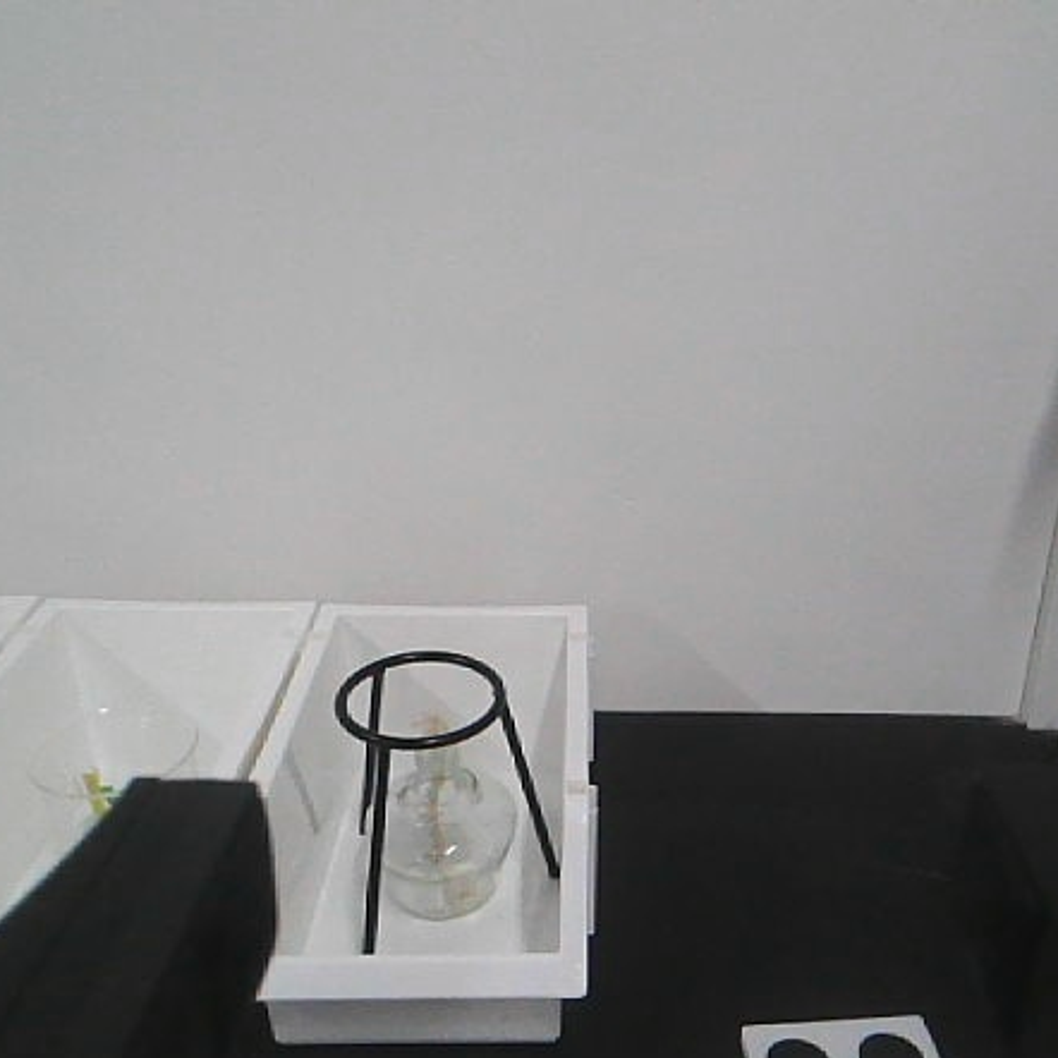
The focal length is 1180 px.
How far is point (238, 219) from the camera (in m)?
0.654
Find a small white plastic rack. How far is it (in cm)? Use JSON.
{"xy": [489, 975], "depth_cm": 50.7}
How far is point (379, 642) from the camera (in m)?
0.686
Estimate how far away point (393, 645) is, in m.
0.687
